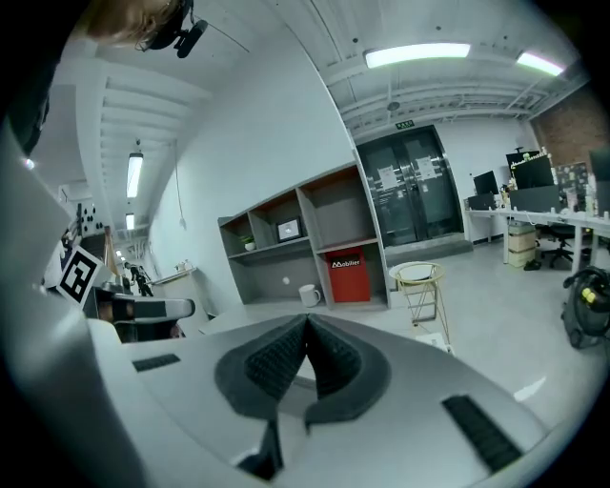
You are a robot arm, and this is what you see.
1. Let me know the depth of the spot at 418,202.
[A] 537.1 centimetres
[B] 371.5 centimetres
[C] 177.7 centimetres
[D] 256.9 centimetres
D
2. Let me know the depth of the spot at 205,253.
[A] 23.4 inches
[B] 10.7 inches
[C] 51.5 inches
C
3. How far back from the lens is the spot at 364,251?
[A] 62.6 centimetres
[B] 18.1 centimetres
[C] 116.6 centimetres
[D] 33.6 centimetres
A
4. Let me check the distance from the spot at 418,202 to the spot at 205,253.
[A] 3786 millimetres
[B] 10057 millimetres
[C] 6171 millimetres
A
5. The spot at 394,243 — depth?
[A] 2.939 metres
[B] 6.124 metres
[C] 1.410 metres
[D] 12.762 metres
A
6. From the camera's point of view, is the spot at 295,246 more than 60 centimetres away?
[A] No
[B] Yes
B
